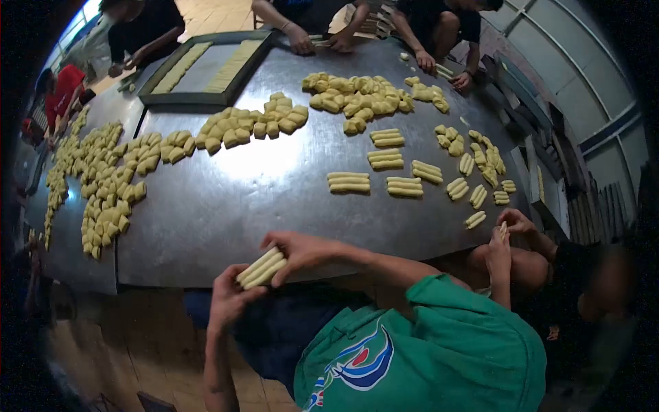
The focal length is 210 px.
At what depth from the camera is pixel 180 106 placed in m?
0.459

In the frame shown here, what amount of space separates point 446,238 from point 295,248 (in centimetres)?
40.7

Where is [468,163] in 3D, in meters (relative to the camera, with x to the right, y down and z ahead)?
(0.446, -0.165, 0.577)

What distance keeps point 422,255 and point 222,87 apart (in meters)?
0.709

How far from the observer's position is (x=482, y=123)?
679 millimetres

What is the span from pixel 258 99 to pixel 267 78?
0.349 feet

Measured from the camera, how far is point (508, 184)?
0.606 meters

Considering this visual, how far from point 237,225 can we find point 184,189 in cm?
17.4

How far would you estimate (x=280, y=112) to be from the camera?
50.3 centimetres

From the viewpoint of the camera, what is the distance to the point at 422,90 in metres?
0.625

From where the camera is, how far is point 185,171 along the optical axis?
429 mm

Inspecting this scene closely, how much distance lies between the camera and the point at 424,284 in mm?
296

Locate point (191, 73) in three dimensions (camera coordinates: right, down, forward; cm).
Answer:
(-50.1, -49.5, 49.3)

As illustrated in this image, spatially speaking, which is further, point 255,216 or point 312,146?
point 312,146

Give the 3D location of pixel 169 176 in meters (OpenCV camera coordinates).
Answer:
(-0.418, -0.095, 0.416)

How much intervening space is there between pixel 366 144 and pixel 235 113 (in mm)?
365

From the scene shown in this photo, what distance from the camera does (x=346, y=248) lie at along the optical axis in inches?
13.58

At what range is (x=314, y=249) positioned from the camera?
1.122ft

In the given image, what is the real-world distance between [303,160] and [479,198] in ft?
1.792
